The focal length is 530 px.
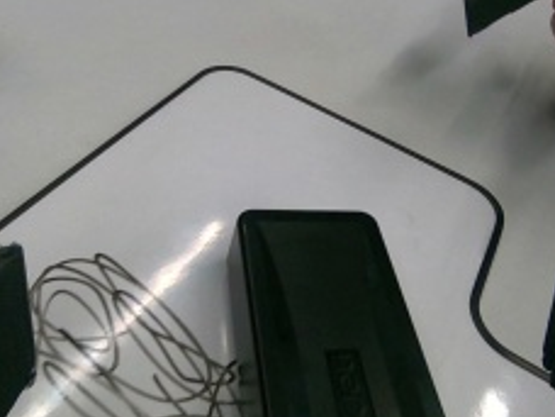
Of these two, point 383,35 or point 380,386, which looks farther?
point 383,35

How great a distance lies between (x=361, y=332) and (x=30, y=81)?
0.198 metres

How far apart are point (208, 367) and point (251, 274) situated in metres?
0.035

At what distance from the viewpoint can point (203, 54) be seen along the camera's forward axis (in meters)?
0.291

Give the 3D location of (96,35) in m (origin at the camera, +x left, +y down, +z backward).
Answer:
(0.099, -0.094, -0.285)

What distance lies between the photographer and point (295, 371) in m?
0.139

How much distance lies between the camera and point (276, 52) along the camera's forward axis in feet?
1.007

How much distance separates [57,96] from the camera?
24.5cm

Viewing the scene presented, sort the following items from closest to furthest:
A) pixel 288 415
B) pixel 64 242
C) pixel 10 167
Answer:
pixel 288 415 → pixel 64 242 → pixel 10 167

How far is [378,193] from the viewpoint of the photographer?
0.238m

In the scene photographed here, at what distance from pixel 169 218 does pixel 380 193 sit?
95 mm

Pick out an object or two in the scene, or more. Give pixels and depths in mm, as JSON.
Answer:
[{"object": "black eraser block", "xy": [334, 352], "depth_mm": 145}, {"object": "black scribble", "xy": [127, 352], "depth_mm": 163}, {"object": "small white paddle-shaped whiteboard", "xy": [310, 142], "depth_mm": 252}]

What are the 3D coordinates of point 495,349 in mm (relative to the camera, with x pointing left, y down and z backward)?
(-78, 51, -193)

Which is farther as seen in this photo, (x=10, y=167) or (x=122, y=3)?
(x=122, y=3)

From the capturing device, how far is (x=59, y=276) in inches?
6.95

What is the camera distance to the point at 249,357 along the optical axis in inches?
5.83

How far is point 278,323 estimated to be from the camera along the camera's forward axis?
14.8 cm

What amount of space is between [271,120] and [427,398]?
0.155 metres
